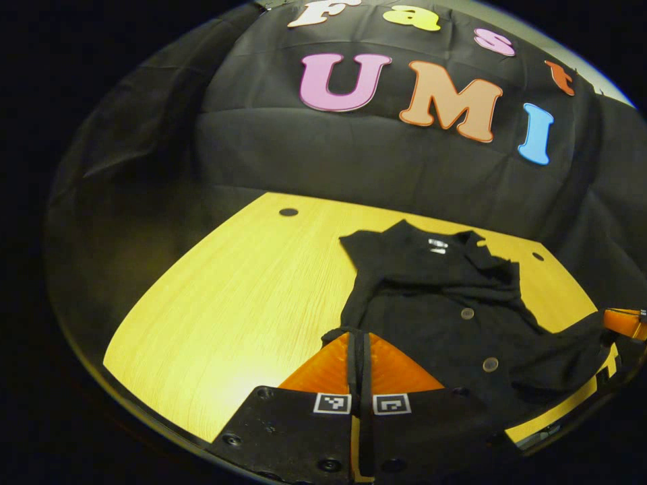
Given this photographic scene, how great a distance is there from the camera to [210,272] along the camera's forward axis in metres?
0.336

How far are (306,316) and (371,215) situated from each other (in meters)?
0.405

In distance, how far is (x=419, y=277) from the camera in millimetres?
307

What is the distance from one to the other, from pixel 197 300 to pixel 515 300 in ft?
1.721

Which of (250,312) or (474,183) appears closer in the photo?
(250,312)

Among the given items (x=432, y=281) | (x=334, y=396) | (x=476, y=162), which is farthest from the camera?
(x=476, y=162)

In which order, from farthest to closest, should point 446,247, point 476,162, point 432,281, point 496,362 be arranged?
point 476,162
point 446,247
point 432,281
point 496,362

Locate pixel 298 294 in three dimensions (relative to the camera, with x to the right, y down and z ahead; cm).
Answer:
(-3.9, 8.8, 31.3)

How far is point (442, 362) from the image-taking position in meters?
0.185

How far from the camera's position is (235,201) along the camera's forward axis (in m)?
0.786

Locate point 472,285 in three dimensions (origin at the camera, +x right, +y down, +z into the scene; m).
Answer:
(0.246, 0.083, 0.288)

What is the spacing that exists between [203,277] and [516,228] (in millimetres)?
977

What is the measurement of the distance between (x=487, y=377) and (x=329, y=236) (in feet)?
1.369

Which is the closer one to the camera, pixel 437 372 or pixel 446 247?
pixel 437 372

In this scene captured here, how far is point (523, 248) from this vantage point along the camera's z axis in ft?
1.568

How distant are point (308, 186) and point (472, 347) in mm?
672

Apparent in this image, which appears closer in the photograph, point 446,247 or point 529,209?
point 446,247

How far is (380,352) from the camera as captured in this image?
0.343 feet

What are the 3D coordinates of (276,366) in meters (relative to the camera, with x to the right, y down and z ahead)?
(-0.062, 0.161, 0.205)

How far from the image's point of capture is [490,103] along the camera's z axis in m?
0.375

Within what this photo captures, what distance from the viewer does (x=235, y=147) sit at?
2.190 ft

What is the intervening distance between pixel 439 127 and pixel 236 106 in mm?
713

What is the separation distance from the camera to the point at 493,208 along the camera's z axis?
56.1 cm
